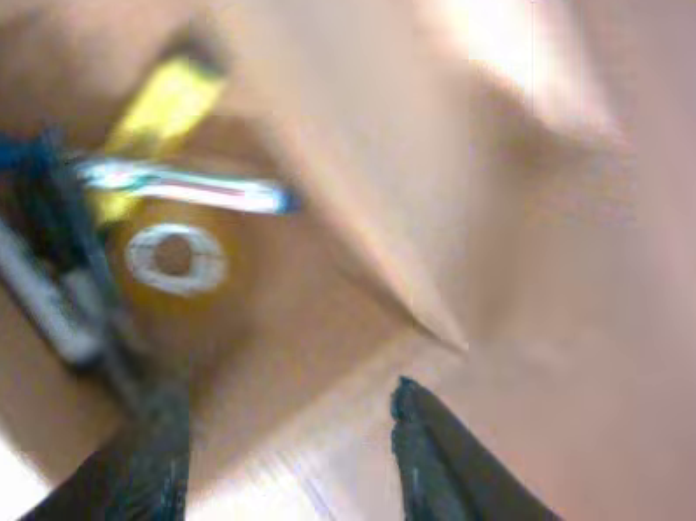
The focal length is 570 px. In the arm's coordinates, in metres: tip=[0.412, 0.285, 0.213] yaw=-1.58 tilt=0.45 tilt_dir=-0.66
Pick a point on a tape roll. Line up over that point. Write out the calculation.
Tape roll: pixel (172, 257)
Spot straight below the gripper: (183, 239)
Offset right in the picture ≈ -0.005 m
Offset up in the picture ≈ -0.009 m
Picture right, in the arm's axes = (cos(yaw), sin(yaw)) = (cos(-1.58), sin(-1.58)) = (-0.009, -1.000)
Picture up, in the arm's axes = (-sin(yaw), cos(yaw)) = (1.000, -0.009)
Move = offset right * picture right + offset up * picture up = -0.005 * (-0.009, -1.000) + (-0.009) * (1.000, -0.009) = (-0.009, 0.005) m
New position = tip + move = (0.412, 0.285) + (-0.009, 0.005) = (0.403, 0.290) m
Length of the move = sqrt((-0.009)^2 + 0.005^2) = 0.010 m
Lined up before the move (within 0.02 m)? 0.010 < 0.02, so yes
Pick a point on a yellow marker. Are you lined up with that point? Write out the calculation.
Yellow marker: pixel (158, 114)
Spot straight below the gripper: (183, 239)
Offset right in the picture ≈ -0.012 m
Offset up in the picture ≈ 0.065 m
Picture right, in the arm's axes = (cos(yaw), sin(yaw)) = (cos(-1.58), sin(-1.58)) = (-0.009, -1.000)
Picture up, in the arm's axes = (-sin(yaw), cos(yaw)) = (1.000, -0.009)
Move = offset right * picture right + offset up * picture up = -0.012 * (-0.009, -1.000) + 0.065 * (1.000, -0.009) = (0.065, 0.011) m
New position = tip + move = (0.412, 0.285) + (0.065, 0.011) = (0.477, 0.296) m
Length of the move = sqrt(0.065^2 + 0.011^2) = 0.066 m
Lined up (within 0.02 m)? 0.066 >= 0.02, so no
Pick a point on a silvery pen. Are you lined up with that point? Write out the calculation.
Silvery pen: pixel (179, 184)
Spot straight below the gripper: (183, 239)
Offset right in the picture ≈ -0.001 m
Offset up in the picture ≈ 0.029 m
Picture right, in the arm's axes = (cos(yaw), sin(yaw)) = (cos(-1.58), sin(-1.58)) = (-0.009, -1.000)
Picture up, in the arm's axes = (-sin(yaw), cos(yaw)) = (1.000, -0.009)
Move = offset right * picture right + offset up * picture up = -0.001 * (-0.009, -1.000) + 0.029 * (1.000, -0.009) = (0.029, 0.001) m
New position = tip + move = (0.412, 0.285) + (0.029, 0.001) = (0.441, 0.286) m
Length of the move = sqrt(0.029^2 + 0.001^2) = 0.029 m
Lined up (within 0.02 m)? 0.029 >= 0.02, so no
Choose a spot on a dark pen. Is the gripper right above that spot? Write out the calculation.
Dark pen: pixel (21, 249)
Spot straight below the gripper: (183, 239)
Offset right in the picture ≈ -0.074 m
Offset up in the picture ≈ 0.001 m
Picture right, in the arm's axes = (cos(yaw), sin(yaw)) = (cos(-1.58), sin(-1.58)) = (-0.009, -1.000)
Picture up, in the arm's axes = (-sin(yaw), cos(yaw)) = (1.000, -0.009)
Move = offset right * picture right + offset up * picture up = -0.074 * (-0.009, -1.000) + 0.001 * (1.000, -0.009) = (0.002, 0.074) m
New position = tip + move = (0.412, 0.285) + (0.002, 0.074) = (0.414, 0.359) m
Length of the move = sqrt(0.002^2 + 0.074^2) = 0.074 m
Lined up (within 0.02 m)? 0.074 >= 0.02, so no
